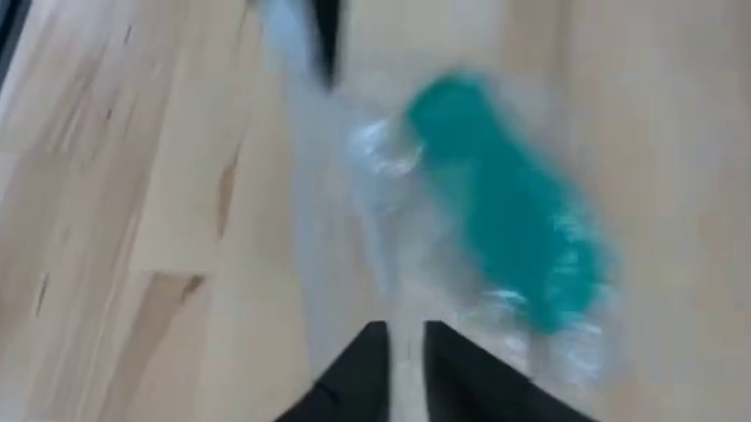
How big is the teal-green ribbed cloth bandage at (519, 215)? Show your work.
Physical size ≈ 13.9 cm
Edge pixels: (436, 81), (581, 316)
Size in pixels = sqrt((581 - 436)^2 + (316 - 81)^2) = 276 px
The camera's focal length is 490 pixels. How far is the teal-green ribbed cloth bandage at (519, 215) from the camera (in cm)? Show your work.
Distance from the camera = focal length * physical size / size in pixels = 490 * 13.9 / 276 = 24.7 cm
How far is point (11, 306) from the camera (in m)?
0.23
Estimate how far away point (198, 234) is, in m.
0.24
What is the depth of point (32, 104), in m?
0.26
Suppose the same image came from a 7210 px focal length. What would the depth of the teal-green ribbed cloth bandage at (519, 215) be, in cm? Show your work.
Distance from the camera = focal length * physical size / size in pixels = 7210 * 13.9 / 276 = 363.1 cm
